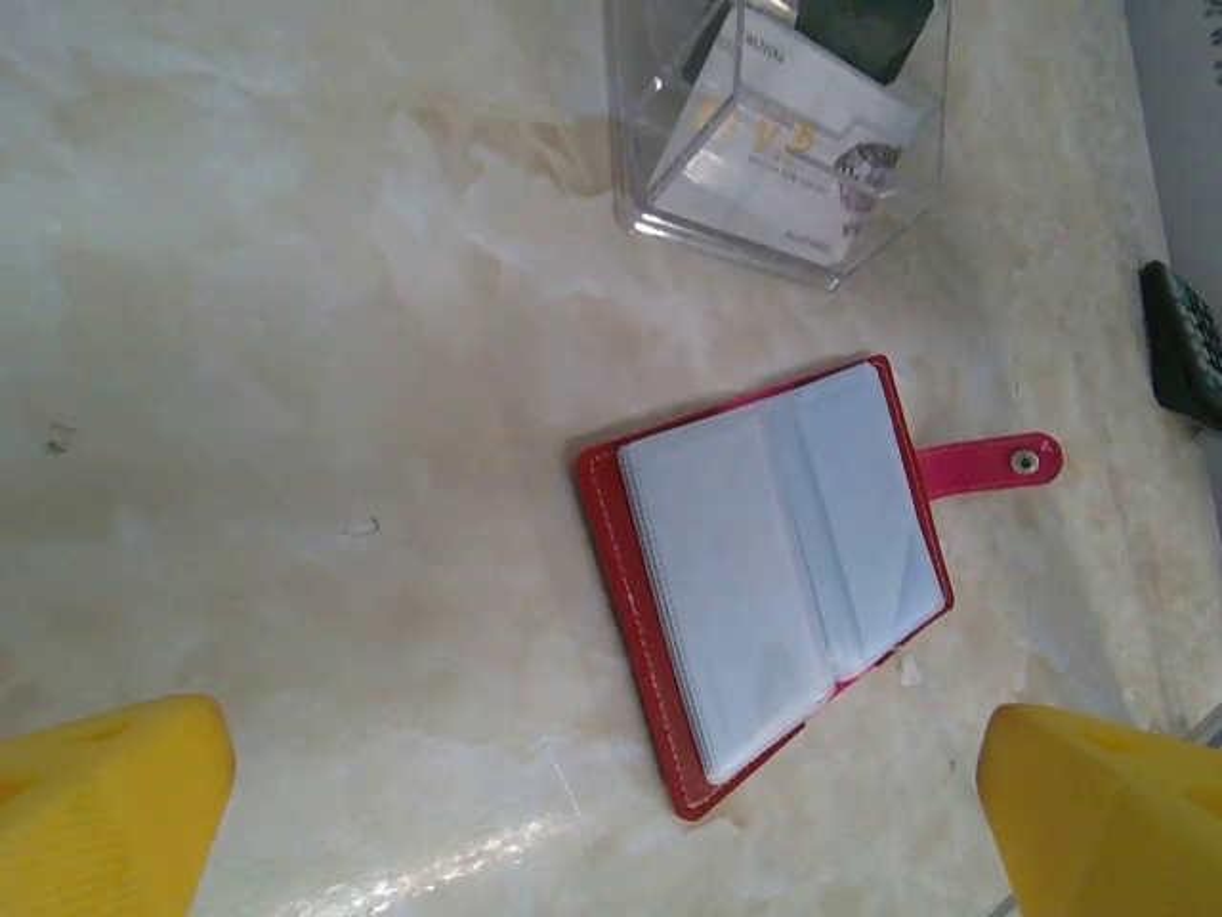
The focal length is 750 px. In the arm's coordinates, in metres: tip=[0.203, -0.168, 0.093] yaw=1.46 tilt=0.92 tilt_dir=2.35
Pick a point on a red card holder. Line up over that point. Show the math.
Red card holder: pixel (1024, 459)
Where the gripper would land: (353, 693)
Gap right in the image ≈ 0.242 m
Gap up in the image ≈ 0.078 m
Image right, in the arm's axes = (cos(yaw), sin(yaw)) = (cos(1.46), sin(1.46)) = (0.111, 0.994)
Image up, in the arm's axes = (-sin(yaw), cos(yaw)) = (-0.994, 0.111)
Move = gap right × image right + gap up × image up = 0.242 × (0.111, 0.994) + 0.078 × (-0.994, 0.111) = (-0.051, 0.249) m
New position = tip + move = (0.203, -0.168) + (-0.051, 0.249) = (0.152, 0.081) m
Length of the move = √((-0.051)² + 0.249²) = 0.254 m
Lined up before the move (within 0.02 m)? 0.254 ≥ 0.02, so no
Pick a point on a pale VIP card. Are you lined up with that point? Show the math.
Pale VIP card: pixel (766, 182)
Where the gripper would land: (353, 693)
Gap right in the image ≈ 0.107 m
Gap up in the image ≈ 0.148 m
Image right, in the arm's axes = (cos(yaw), sin(yaw)) = (cos(1.46), sin(1.46)) = (0.111, 0.994)
Image up, in the arm's axes = (-sin(yaw), cos(yaw)) = (-0.994, 0.111)
Move = gap right × image right + gap up × image up = 0.107 × (0.111, 0.994) + 0.148 × (-0.994, 0.111) = (-0.135, 0.123) m
New position = tip + move = (0.203, -0.168) + (-0.135, 0.123) = (0.068, -0.045) m
Length of the move = √((-0.135)² + 0.123²) = 0.183 m
Lined up (within 0.02 m)? 0.183 ≥ 0.02, so no
